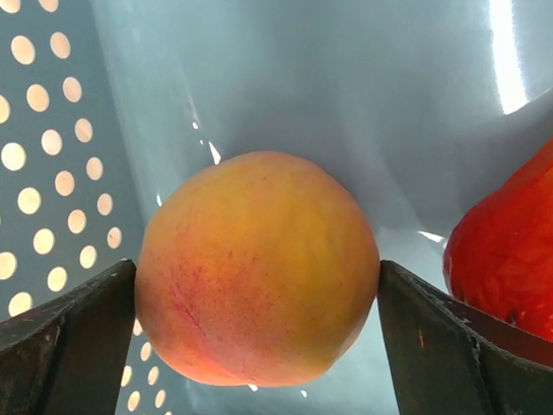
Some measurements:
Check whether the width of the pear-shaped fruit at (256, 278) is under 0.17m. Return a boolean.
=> True
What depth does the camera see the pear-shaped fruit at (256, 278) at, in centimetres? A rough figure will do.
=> 11
